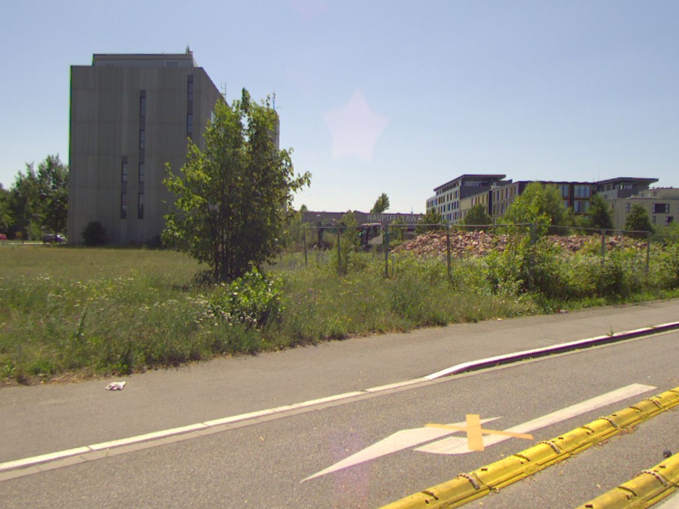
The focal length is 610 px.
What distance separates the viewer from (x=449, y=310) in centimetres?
1168

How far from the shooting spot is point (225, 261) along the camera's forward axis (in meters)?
16.6

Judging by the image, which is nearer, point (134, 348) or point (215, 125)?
point (134, 348)

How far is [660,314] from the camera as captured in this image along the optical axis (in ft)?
45.7

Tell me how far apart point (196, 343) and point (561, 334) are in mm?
6180

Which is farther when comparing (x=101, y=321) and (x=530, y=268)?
(x=530, y=268)

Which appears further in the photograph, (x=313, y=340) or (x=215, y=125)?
(x=215, y=125)

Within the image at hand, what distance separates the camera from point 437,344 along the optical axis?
8.97 metres

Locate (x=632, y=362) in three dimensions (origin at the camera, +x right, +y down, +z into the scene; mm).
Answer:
(3932, 1391, 8409)

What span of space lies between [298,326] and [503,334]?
353 centimetres

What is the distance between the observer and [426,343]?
353 inches

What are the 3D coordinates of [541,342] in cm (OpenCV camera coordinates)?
(306, 129, 946)

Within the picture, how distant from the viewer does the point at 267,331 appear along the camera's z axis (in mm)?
8603

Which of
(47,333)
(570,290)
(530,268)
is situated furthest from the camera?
(570,290)

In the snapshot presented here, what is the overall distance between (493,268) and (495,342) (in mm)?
6641

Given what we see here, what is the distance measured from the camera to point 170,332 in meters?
7.56

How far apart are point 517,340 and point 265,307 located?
3901 millimetres

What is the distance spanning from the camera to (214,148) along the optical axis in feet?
56.4

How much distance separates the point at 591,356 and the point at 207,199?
10.8 metres

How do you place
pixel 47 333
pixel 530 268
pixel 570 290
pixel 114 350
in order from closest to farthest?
pixel 114 350 < pixel 47 333 < pixel 530 268 < pixel 570 290

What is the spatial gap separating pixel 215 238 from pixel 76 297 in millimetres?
5423

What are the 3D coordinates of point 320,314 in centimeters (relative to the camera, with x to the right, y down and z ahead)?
(-31, 90, 950)

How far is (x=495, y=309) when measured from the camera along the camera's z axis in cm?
1267
